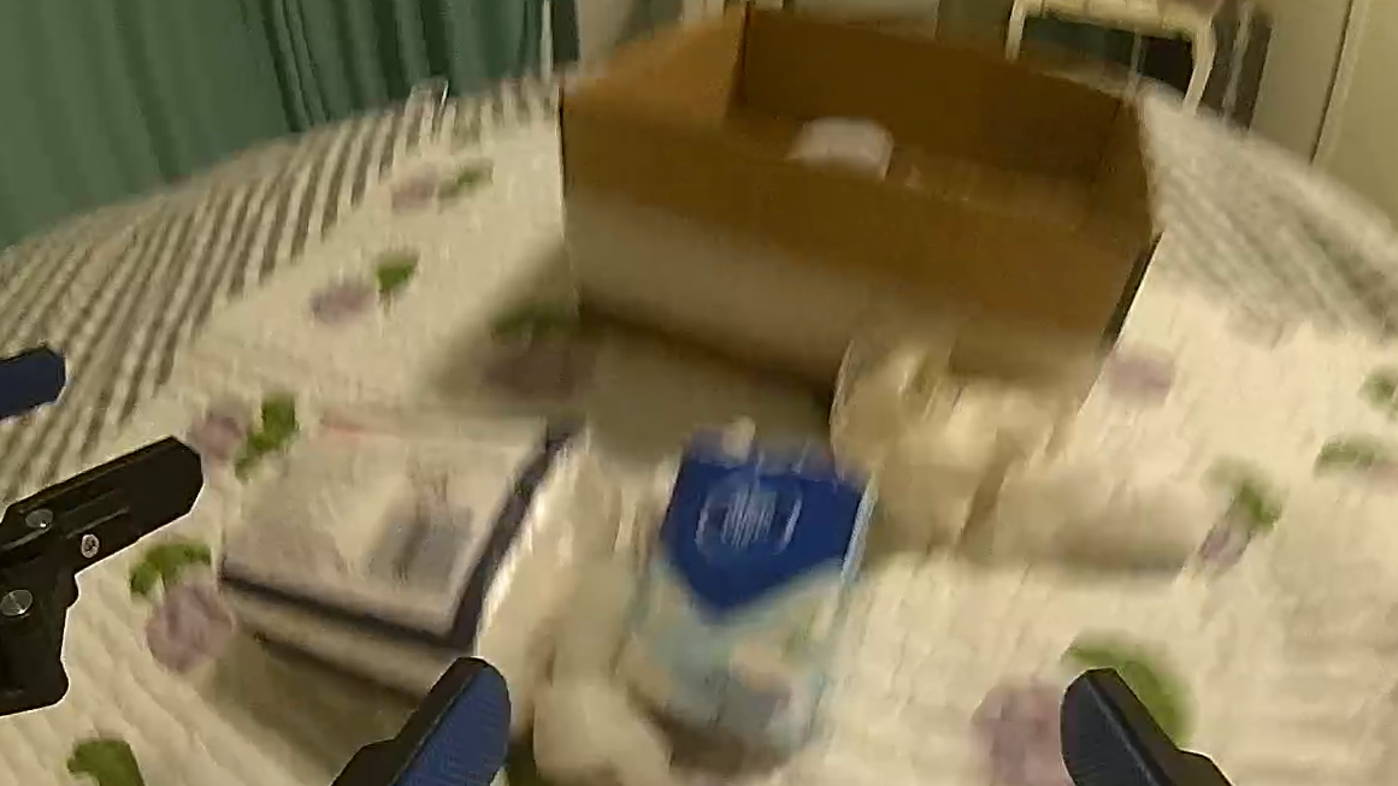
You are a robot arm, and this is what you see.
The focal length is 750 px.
Suppose a fan blew on the cardboard box @ (1006,232) from the side that faces the centre of the picture. Which way would it get pushed, right or left? -> right
Would the small blue tissue packet @ (759,554) fit inside a box that only just holds the cardboard box @ (1006,232)? -> yes
If the cardboard box @ (1006,232) were knocked straight sideways toward the farther of the photo's left and right edges, which edge would it head for, left or right? -> left
